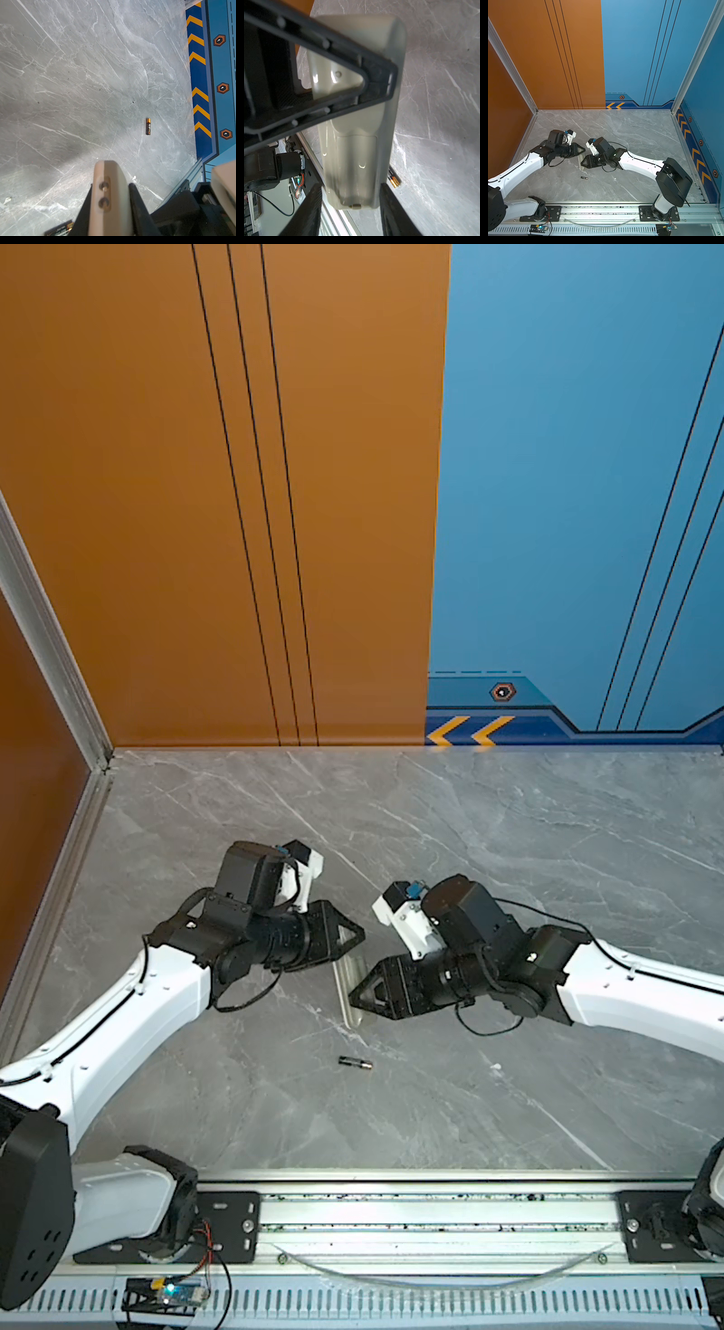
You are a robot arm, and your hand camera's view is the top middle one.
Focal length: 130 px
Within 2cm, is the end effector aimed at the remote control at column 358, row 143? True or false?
False

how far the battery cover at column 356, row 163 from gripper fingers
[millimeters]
approx 24mm

